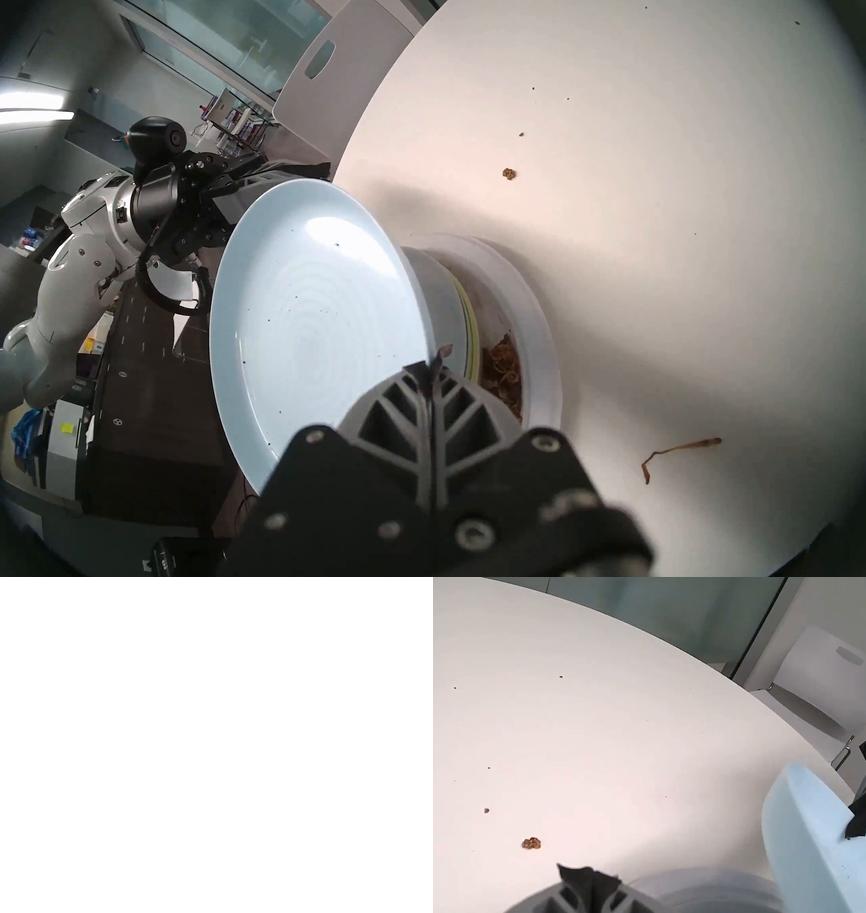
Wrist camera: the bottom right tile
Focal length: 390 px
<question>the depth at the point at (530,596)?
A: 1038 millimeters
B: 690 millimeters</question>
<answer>B</answer>
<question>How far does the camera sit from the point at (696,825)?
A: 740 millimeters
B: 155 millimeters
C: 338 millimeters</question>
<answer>C</answer>
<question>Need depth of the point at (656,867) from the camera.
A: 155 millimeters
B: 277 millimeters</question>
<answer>B</answer>
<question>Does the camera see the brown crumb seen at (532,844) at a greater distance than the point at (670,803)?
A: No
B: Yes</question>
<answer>A</answer>
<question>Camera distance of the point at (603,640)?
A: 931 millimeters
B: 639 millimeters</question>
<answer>B</answer>
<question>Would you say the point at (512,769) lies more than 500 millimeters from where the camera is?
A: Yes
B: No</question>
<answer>B</answer>
